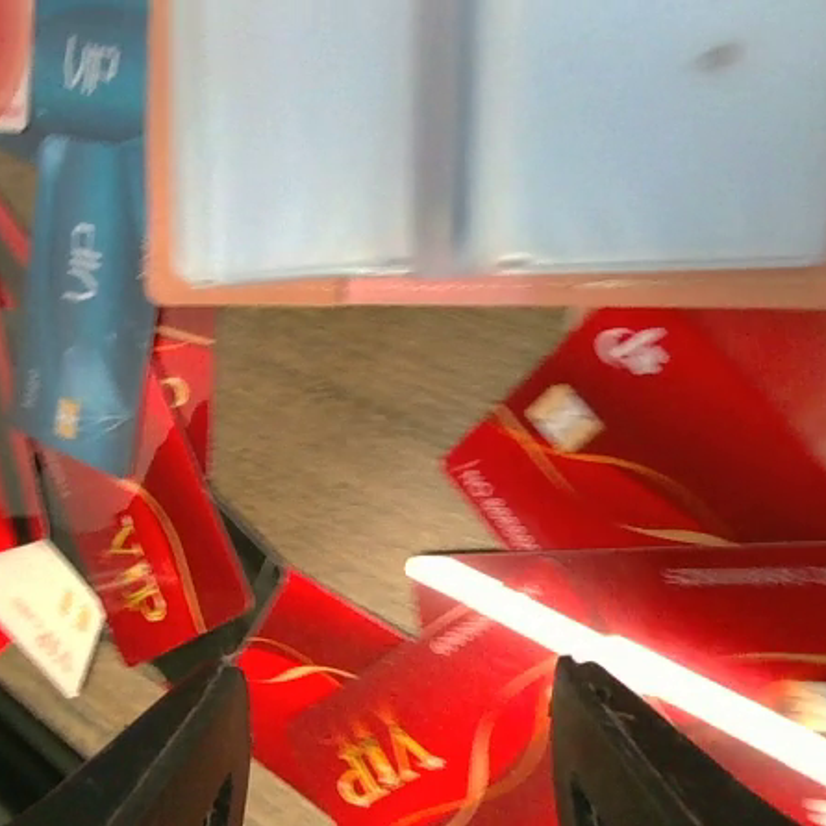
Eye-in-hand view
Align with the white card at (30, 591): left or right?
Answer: left
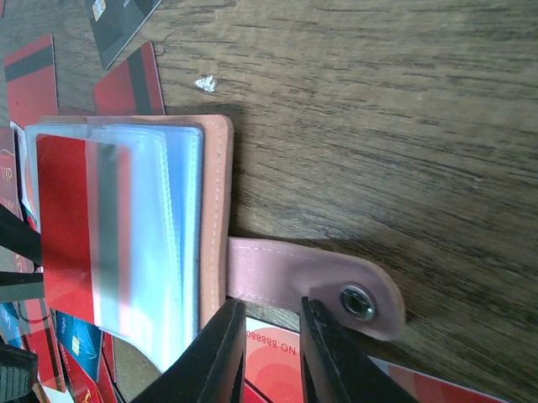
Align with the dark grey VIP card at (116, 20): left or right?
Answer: left
